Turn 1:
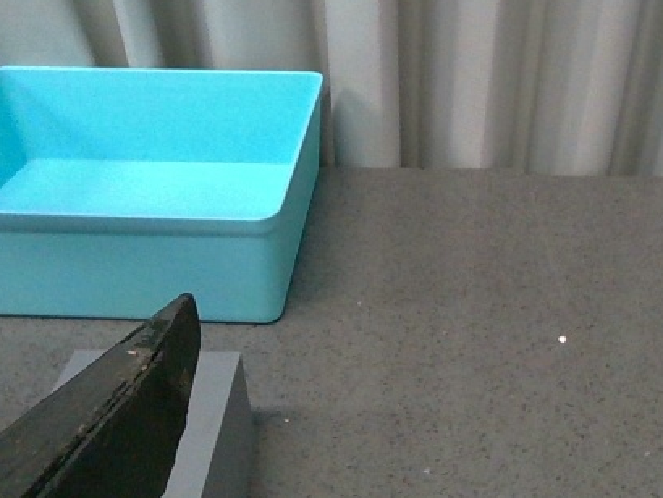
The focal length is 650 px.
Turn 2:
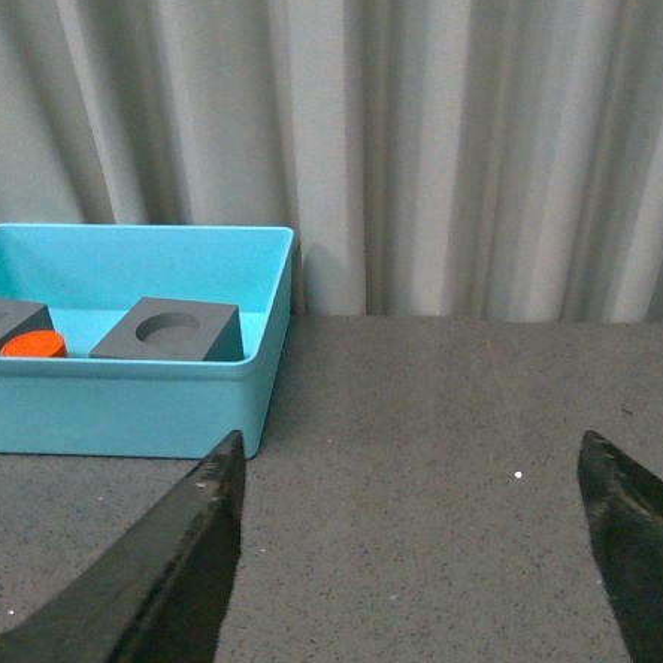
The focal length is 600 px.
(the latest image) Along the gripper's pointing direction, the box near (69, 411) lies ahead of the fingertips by 26.7 centimeters.
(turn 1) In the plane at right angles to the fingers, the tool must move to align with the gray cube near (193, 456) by 10.0 centimeters left and 18.8 centimeters down.
